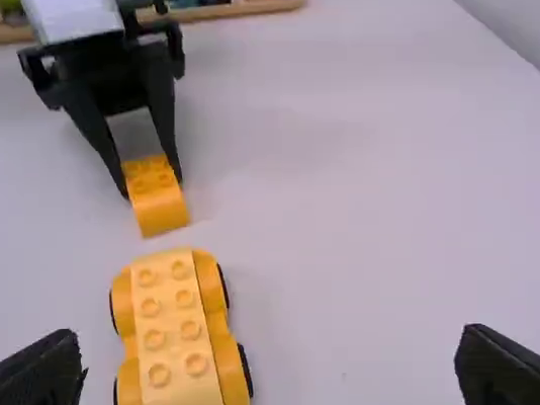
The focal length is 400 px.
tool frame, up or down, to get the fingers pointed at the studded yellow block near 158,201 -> Move down.
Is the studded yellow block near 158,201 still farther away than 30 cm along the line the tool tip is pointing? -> No.
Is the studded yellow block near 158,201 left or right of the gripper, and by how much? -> Probably 7.1 cm left.
